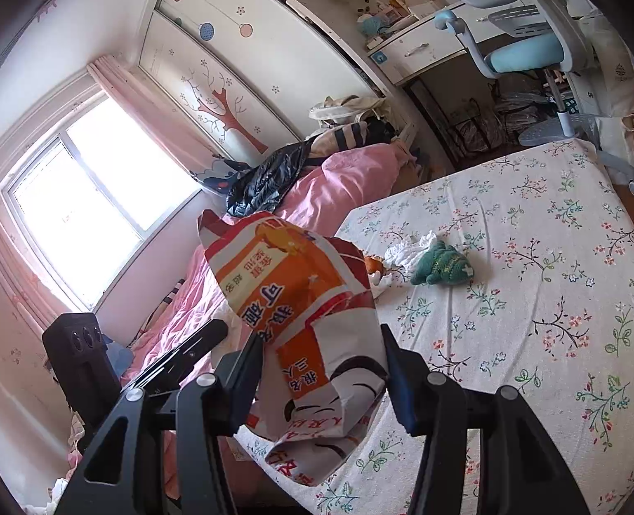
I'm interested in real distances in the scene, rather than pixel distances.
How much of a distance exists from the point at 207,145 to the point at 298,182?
3.627ft

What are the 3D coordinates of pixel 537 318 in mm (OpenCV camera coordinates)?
(174, 45, 140)

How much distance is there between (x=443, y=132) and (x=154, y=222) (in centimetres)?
190.4

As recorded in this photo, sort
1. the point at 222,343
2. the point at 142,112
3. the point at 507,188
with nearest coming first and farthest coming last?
the point at 222,343
the point at 507,188
the point at 142,112

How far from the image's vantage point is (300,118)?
1315 mm

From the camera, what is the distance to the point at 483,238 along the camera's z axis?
244mm

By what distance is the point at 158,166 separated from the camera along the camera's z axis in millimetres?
1508

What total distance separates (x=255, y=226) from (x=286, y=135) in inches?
59.83

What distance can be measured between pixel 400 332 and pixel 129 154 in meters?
2.04

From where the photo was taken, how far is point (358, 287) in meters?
0.11

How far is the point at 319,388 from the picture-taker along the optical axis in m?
0.10

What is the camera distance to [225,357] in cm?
9.1

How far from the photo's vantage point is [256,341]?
101 mm

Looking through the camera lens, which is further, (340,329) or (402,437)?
(402,437)

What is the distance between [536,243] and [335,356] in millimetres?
235

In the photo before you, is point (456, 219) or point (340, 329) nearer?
point (340, 329)

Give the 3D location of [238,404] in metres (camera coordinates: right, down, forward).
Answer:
(-0.027, 0.049, 0.072)

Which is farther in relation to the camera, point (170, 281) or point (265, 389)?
point (170, 281)

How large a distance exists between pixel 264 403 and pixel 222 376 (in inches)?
1.18

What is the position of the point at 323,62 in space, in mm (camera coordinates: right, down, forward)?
(26, -966, 982)

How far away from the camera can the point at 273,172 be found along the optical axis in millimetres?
1040

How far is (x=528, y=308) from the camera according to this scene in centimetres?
15.2

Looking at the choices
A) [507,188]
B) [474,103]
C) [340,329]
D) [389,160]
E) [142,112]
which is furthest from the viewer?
[142,112]
